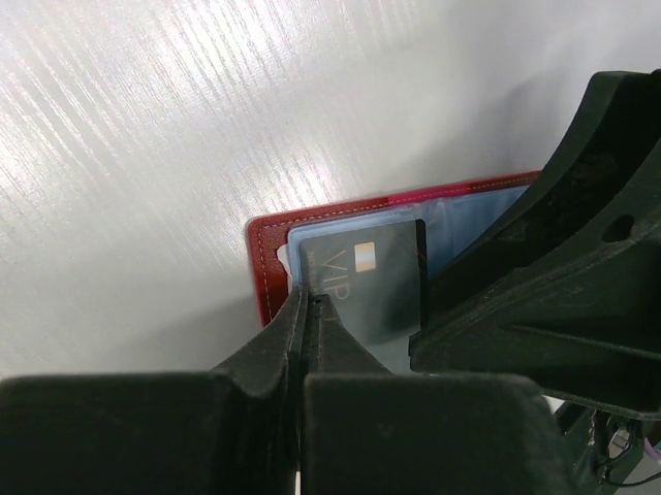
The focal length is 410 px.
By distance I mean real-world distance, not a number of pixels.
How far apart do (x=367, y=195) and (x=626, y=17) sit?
0.621 feet

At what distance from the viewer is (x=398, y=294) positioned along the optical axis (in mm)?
167

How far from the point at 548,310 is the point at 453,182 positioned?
7.5 cm

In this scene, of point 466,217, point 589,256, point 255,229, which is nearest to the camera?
point 589,256

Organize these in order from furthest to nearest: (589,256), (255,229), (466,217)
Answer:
(466,217) → (255,229) → (589,256)

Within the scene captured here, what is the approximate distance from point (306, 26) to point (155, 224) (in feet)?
0.27

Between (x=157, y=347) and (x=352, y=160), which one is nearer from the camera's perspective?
(x=157, y=347)

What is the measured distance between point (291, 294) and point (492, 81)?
13.2 centimetres

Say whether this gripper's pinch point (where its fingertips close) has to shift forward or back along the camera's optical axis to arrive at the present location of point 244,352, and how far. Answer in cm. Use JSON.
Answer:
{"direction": "back", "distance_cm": 6.1}

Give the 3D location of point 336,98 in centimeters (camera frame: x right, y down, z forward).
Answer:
(0.1, -5.5, 14.5)

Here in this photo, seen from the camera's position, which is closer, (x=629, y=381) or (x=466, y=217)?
(x=629, y=381)

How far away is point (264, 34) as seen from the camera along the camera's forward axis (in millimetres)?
128

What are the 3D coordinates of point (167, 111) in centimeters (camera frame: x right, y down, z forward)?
(-4.9, -4.2, 11.9)

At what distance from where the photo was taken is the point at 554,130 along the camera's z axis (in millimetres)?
209

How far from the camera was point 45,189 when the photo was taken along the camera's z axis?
0.11 meters

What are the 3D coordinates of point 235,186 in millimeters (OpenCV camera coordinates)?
(-32, -22, 134)

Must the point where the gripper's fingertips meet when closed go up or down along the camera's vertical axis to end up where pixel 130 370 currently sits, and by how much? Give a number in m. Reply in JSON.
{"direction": "down", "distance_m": 0.020}

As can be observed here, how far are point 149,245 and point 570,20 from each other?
0.719ft

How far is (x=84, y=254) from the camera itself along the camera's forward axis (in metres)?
0.12

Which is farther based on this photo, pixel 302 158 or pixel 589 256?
pixel 302 158

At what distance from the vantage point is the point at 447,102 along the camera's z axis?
6.70 inches

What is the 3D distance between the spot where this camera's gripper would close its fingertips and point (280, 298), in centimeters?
1.3

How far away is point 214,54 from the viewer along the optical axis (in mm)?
122

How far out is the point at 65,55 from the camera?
10.4 centimetres

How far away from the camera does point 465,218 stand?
18.2 cm

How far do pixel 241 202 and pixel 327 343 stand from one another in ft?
0.21

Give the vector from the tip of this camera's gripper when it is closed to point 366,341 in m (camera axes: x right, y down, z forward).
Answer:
(0.020, 0.018, 0.017)
